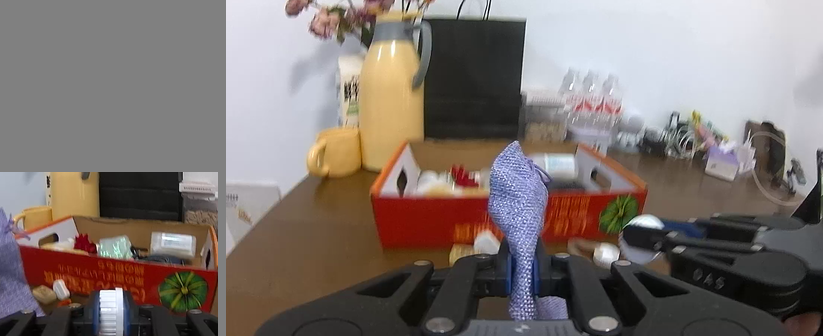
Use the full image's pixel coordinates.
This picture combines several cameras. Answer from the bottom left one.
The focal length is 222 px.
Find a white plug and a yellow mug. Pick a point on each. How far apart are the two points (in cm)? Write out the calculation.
White plug: pixel (61, 289), depth ≈ 29.8 cm
Yellow mug: pixel (34, 216), depth ≈ 61.2 cm
Gap in the image plane ≈ 20.8 cm
Depth gap = 61.2 − 29.8 = 31.4 cm
Straight-line distance = √(gap in the image plane² + depth gap²) = √(20.8² + 31.4²) = 37.7 cm
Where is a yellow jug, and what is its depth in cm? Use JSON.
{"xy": [74, 183], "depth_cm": 56.5}
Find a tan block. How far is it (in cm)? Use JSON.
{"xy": [44, 293], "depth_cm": 30.0}
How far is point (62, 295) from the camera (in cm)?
29.9
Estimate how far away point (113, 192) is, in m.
0.68
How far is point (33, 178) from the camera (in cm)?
93.4
